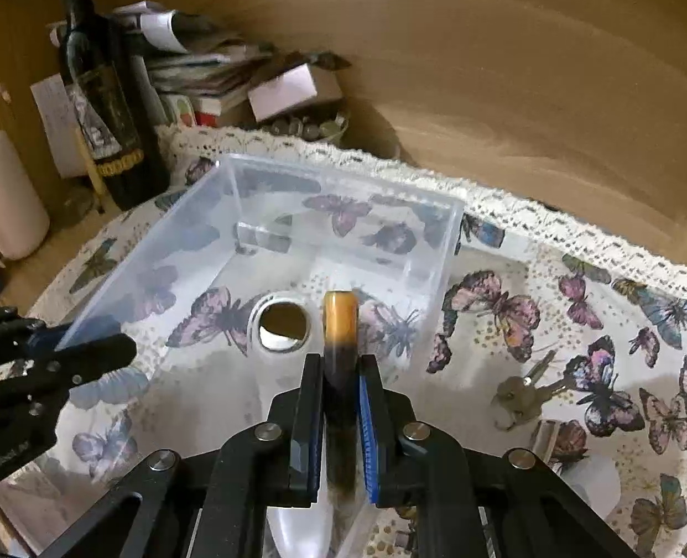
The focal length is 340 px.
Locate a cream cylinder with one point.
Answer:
[2,192]

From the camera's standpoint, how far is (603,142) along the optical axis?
0.251 metres

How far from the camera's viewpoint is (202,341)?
20.8 cm

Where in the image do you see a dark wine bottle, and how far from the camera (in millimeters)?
(96, 93), 214 millimeters

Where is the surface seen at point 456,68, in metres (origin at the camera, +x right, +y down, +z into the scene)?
(0.111, -0.205, 0.274)

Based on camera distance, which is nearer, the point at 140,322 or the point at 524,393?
the point at 524,393

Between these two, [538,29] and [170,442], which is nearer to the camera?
[170,442]

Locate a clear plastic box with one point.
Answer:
(289, 188)

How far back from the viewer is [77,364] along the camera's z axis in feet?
0.380

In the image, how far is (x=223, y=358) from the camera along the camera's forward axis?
0.659ft

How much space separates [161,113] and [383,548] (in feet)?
1.320

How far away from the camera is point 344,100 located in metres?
0.342

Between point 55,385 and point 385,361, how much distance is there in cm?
17.8

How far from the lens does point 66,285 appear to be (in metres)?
0.237

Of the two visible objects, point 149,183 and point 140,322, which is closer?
point 140,322

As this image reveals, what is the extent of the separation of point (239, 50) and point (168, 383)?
0.309 m

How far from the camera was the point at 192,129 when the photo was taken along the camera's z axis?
0.300 metres

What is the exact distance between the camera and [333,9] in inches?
10.53

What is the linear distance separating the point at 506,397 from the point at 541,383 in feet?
0.098

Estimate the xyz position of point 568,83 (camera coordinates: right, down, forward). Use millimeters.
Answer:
(214, -185, 231)
